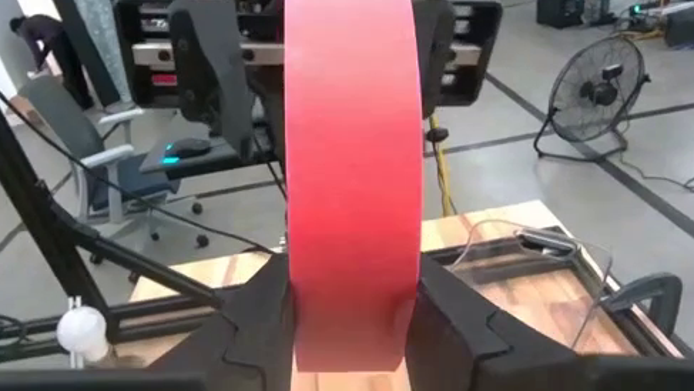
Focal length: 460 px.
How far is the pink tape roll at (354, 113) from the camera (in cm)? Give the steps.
Actual size ≈ 2.4 cm
Opposite edges: (287, 154), (421, 154)
Size in the image = 421 - 287 = 134 px
Depth = focal length × actual size / size in the image = 460 × 2.4 / 134 = 8.2 cm
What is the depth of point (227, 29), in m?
0.20
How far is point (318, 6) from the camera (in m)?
0.09
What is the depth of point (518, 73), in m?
3.78
